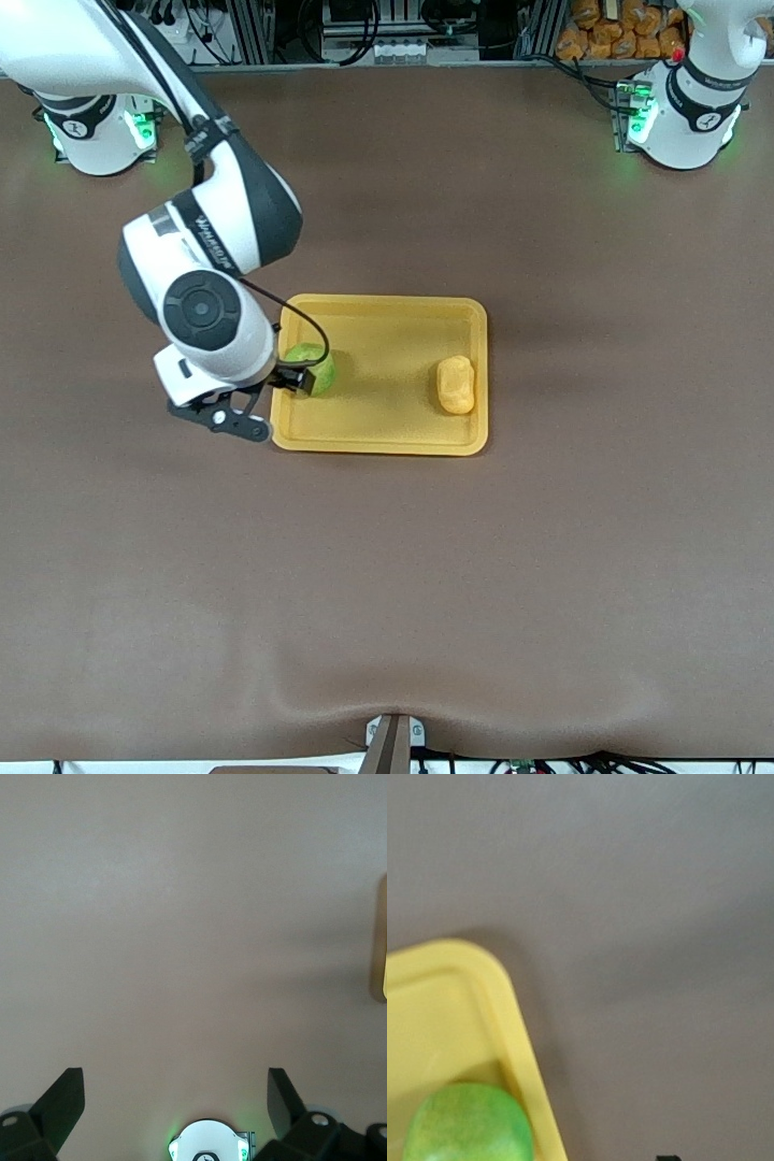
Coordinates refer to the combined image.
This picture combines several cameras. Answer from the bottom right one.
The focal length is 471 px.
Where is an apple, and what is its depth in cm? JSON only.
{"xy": [469, 1154], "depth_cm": 25.4}
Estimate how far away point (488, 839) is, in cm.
27.6
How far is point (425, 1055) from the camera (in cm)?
30.4
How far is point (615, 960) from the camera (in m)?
0.305
